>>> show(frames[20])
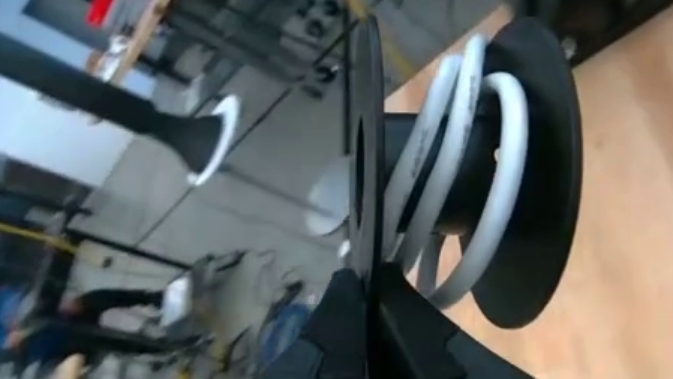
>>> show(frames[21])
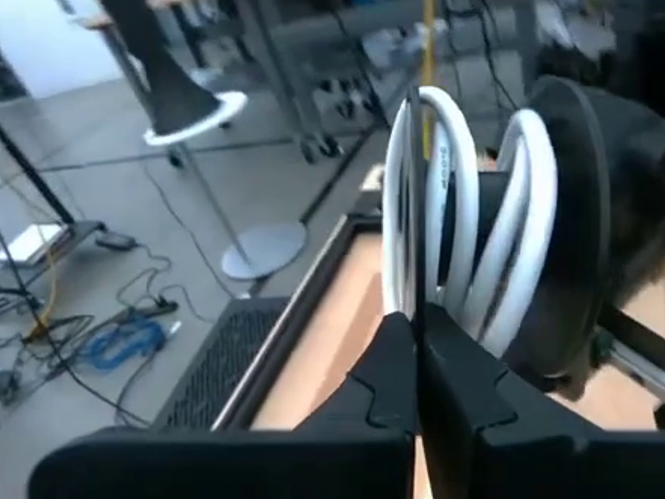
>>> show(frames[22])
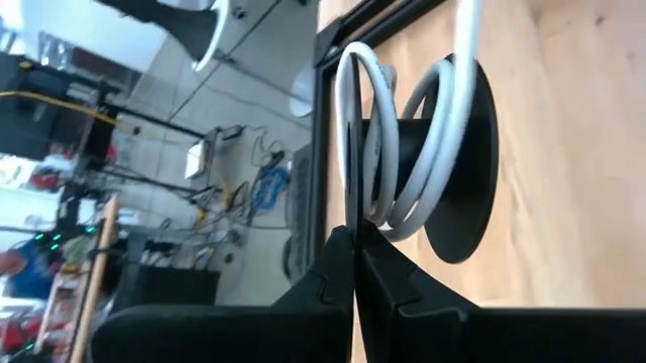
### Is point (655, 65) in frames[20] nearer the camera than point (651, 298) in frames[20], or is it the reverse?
point (651, 298) in frames[20]

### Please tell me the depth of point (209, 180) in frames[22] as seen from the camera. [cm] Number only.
268

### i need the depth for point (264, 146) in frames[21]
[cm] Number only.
314

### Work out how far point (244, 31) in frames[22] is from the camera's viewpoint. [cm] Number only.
312

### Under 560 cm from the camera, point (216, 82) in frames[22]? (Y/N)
Y

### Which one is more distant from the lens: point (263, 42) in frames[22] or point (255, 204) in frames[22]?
point (263, 42) in frames[22]

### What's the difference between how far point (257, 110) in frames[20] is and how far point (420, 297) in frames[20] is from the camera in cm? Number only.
343

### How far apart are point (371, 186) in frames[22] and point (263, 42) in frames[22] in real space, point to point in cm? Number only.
288

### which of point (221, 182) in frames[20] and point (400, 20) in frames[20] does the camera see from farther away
point (221, 182) in frames[20]

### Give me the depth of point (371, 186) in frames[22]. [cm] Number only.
11

